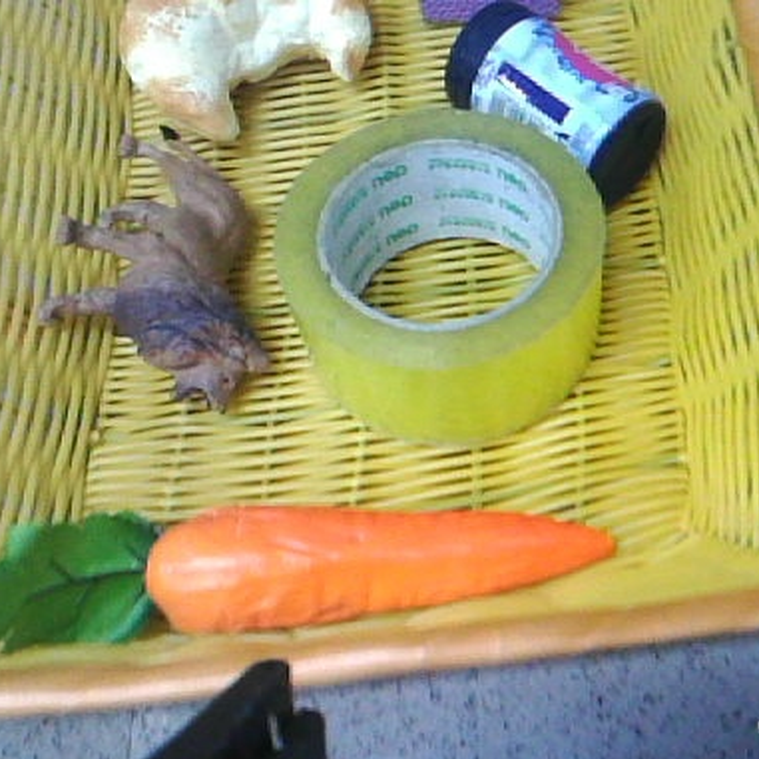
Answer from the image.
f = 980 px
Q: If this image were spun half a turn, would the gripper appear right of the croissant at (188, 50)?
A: no
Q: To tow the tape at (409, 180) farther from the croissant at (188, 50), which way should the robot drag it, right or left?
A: right
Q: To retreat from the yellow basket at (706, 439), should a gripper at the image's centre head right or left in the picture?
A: left
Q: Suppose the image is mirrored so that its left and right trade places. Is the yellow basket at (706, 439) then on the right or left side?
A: left
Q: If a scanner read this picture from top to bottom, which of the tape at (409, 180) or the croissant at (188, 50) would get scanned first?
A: the croissant
